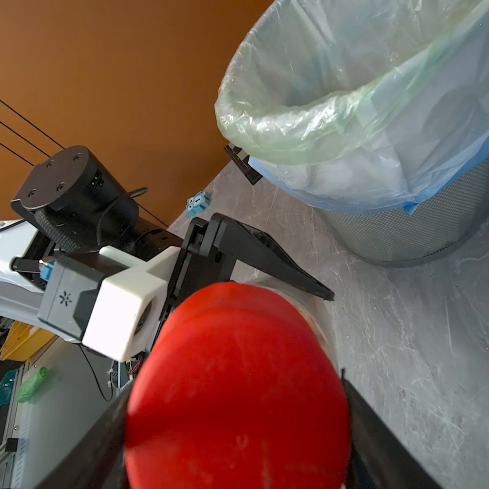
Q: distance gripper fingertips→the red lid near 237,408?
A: 1.2 in
